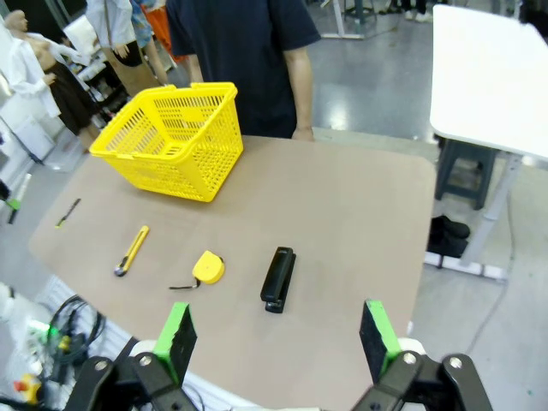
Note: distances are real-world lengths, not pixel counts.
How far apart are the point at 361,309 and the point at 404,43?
3.19 m

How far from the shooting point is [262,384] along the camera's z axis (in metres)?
0.47

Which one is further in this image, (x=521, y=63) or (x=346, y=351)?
(x=521, y=63)

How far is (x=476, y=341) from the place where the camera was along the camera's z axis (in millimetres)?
1127

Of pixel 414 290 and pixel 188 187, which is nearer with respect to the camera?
pixel 414 290

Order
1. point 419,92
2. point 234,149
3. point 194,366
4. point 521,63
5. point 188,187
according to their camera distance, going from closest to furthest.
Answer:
point 194,366 < point 188,187 < point 234,149 < point 521,63 < point 419,92

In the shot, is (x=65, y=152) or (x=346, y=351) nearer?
(x=346, y=351)

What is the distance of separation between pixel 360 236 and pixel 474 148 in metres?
1.13

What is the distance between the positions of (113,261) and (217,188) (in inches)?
12.77

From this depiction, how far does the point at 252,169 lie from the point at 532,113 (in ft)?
2.79

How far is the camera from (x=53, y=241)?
832mm

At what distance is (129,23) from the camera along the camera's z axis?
161.4cm

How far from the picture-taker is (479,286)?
126.3 cm

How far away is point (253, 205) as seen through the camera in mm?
696

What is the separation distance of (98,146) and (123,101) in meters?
2.74

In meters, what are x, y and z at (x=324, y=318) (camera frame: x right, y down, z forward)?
(0.086, 0.179, 0.510)

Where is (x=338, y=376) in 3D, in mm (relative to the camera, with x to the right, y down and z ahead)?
(102, 259, 447)

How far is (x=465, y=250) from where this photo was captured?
124.0 cm

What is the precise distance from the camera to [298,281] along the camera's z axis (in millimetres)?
565

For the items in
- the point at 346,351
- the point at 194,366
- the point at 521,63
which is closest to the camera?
the point at 346,351

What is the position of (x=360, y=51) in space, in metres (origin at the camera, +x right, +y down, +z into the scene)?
(0.863, -1.645, 2.778)

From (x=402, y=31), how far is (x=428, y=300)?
303.7 cm

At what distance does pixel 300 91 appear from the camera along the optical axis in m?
0.89
